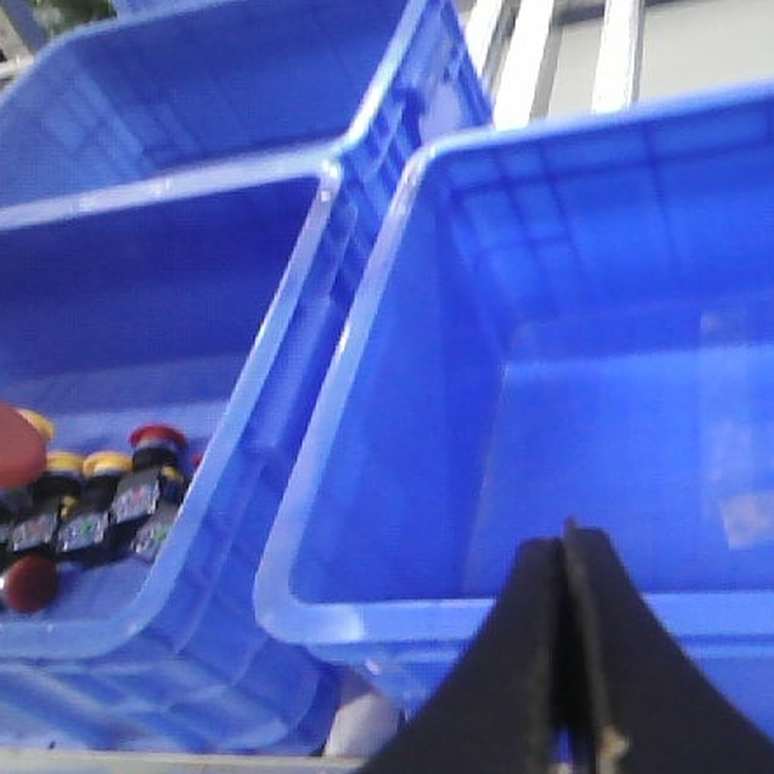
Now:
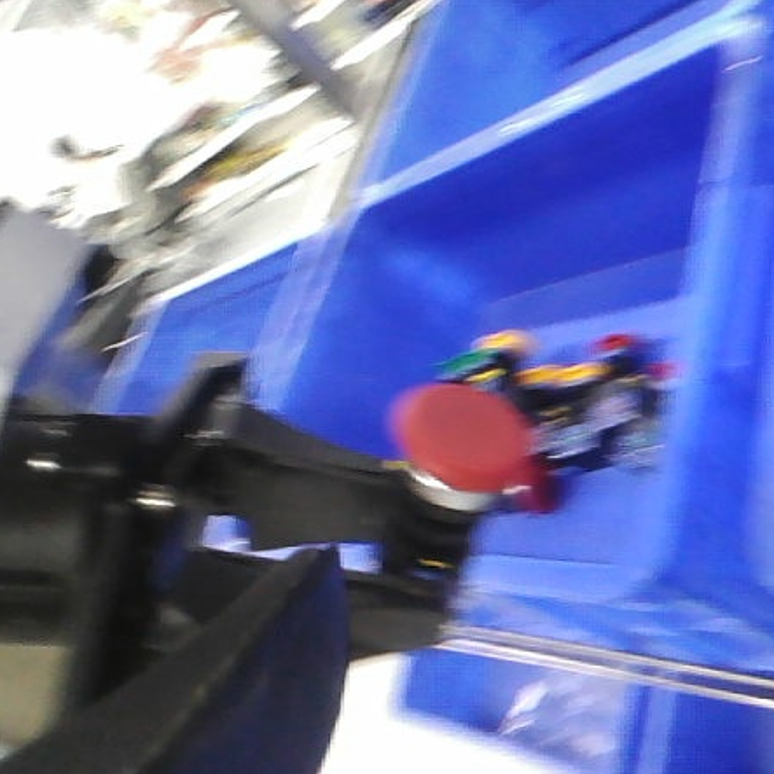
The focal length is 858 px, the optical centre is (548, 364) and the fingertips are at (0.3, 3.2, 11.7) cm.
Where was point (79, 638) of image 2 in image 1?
out of view
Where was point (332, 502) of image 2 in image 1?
out of view
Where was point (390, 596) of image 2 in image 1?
out of view
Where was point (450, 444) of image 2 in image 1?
out of view
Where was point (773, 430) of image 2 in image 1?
[288, 493]
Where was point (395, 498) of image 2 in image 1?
out of view
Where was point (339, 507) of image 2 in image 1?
out of view
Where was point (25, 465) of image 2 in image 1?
out of view
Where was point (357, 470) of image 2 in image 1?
out of view
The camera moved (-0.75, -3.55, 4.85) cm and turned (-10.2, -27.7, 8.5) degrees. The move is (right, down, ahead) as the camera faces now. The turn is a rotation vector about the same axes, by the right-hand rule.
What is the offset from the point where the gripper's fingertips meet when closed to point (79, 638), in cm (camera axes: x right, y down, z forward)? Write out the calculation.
Same point in image 1: out of view, so can't triangulate
Estimated depth ~ 21.3 cm
Right of the camera ~ -11.5 cm
Down from the camera ~ 6.7 cm
From the fingertips = (right, down, depth) - fingertips = (-11.5, 6.7, 21.3) - (0.3, 3.2, 11.7) = (-11.8, 3.5, 9.6) cm
Between the fingers? no
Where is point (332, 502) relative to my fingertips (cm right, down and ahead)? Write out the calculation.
Same point in image 1: out of view, so can't triangulate
Estimated depth ~ 27.3 cm
Right of the camera = (x - centre x) * depth / focal length = (332 - 548) * 27.3 / 858 = -6.9 cm
Down from the camera = (y - centre y) * depth / focal length = (502 - 364) * 27.3 / 858 = 4.4 cm
From the fingertips = (right, down, depth) - fingertips = (-6.9, 4.4, 27.3) - (0.3, 3.2, 11.7) = (-7.2, 1.2, 15.6) cm
Between the fingers? no
